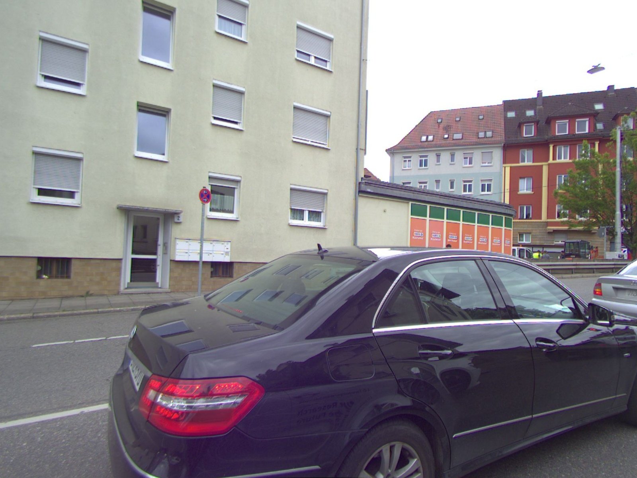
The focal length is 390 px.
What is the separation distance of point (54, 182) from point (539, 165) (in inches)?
1966

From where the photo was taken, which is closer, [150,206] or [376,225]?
[150,206]

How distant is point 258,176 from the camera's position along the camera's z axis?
44.3ft

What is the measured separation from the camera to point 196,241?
40.1 feet

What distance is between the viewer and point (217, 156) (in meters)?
12.7

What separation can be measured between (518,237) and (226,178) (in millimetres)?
44266

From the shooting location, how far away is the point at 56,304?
361 inches

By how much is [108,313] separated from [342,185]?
31.0 feet

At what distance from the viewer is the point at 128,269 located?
42.5ft

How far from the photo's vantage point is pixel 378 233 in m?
16.5

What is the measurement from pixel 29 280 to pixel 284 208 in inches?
301

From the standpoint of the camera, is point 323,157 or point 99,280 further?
point 323,157

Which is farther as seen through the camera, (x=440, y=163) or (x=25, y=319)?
(x=440, y=163)

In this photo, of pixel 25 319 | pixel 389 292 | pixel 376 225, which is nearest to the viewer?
pixel 389 292

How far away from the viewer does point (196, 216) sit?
12.4 meters

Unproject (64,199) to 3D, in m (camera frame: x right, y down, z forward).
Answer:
(-6.84, -1.02, 10.61)

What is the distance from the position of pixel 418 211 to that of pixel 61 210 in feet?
44.2

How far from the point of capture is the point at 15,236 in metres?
9.94

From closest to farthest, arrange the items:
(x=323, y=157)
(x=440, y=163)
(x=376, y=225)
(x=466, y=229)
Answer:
1. (x=323, y=157)
2. (x=376, y=225)
3. (x=466, y=229)
4. (x=440, y=163)

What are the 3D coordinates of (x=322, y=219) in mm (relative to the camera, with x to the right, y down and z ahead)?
(155, -720, 15036)

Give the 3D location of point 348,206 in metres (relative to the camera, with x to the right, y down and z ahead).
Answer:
(1.19, -1.23, 15.58)

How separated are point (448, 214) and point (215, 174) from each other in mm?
11338

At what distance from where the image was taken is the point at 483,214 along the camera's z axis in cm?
2020
